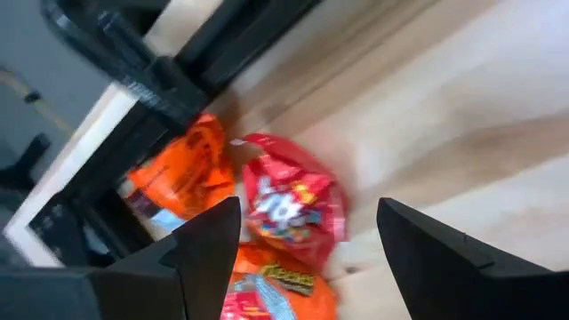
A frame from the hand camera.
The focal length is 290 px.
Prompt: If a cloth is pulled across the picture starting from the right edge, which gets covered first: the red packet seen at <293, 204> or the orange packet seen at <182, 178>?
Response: The red packet.

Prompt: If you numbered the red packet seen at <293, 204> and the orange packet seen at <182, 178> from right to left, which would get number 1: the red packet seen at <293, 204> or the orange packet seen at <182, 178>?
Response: The red packet.

